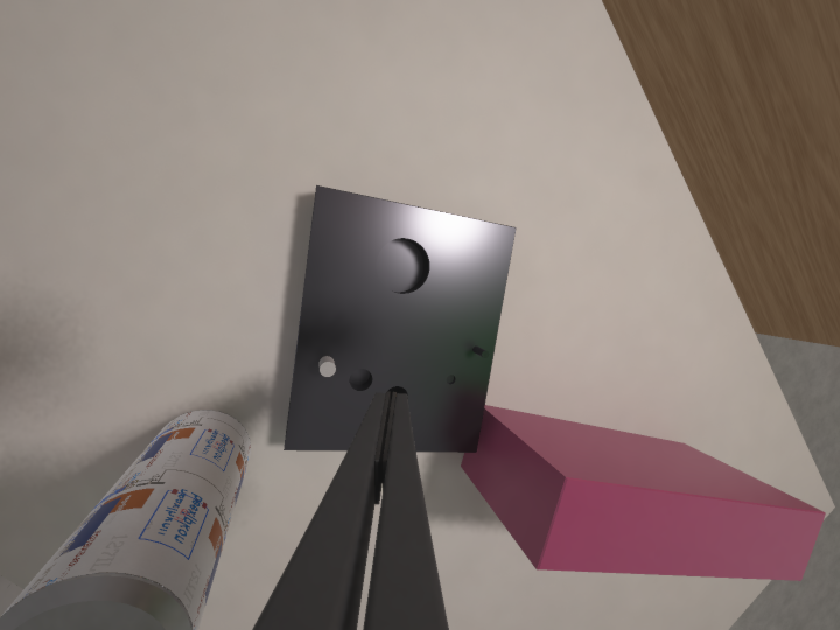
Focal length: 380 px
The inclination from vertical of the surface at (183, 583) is 0°.
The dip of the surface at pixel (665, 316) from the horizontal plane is 0°.
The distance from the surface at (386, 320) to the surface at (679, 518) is 7.9 inches.
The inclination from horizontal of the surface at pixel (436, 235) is 0°.
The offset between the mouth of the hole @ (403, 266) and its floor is 0.5 inches.
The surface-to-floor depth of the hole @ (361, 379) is 0.4 inches.
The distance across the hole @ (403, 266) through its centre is 1.3 inches.
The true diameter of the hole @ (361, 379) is 0.6 inches.
